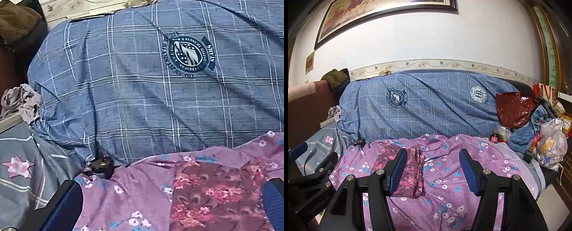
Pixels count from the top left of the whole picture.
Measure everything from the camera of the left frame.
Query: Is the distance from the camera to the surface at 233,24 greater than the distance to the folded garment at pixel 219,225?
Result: Yes.
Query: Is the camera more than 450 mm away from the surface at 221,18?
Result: Yes.
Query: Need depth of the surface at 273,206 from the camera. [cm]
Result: The depth is 9.5 cm.
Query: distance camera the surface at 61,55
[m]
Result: About 0.750 m from the camera.
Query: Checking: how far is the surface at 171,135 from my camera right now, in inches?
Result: About 26.3 in.
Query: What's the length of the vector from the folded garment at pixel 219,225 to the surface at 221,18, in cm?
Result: approx 53.8 cm
